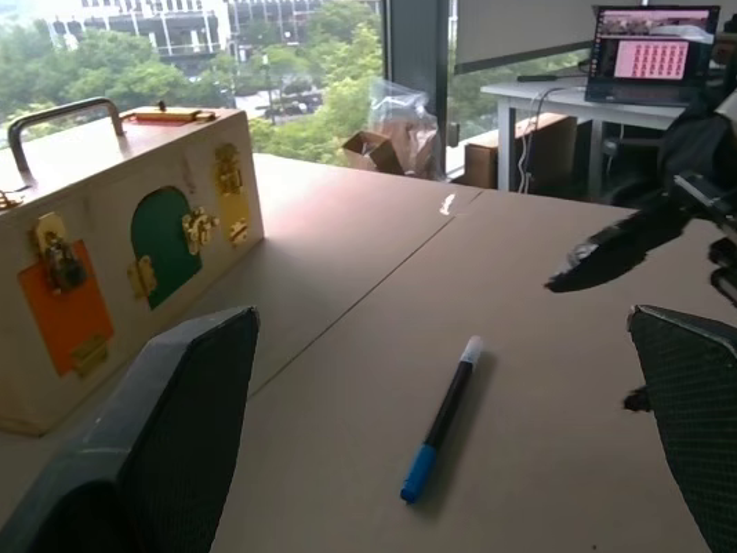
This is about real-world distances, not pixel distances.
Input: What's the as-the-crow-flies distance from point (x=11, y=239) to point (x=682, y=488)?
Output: 328 millimetres
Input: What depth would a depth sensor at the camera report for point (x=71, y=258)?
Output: 334 millimetres
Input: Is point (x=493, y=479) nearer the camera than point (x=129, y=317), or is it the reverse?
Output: Point (x=493, y=479)
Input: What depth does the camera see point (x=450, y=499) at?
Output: 259 millimetres
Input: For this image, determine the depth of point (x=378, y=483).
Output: 269 millimetres
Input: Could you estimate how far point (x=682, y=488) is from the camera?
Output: 81 millimetres
